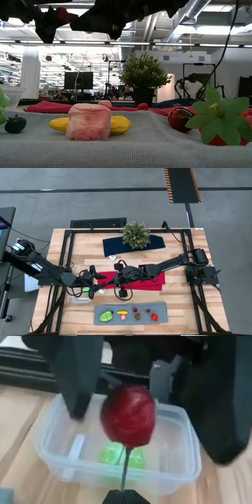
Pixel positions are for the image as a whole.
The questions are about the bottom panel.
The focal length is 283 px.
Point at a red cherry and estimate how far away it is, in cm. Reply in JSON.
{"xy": [128, 415], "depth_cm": 9.6}
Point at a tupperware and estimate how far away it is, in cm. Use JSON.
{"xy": [176, 464], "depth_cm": 33.2}
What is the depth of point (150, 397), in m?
0.101
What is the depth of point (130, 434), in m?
0.099
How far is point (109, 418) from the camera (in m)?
0.101
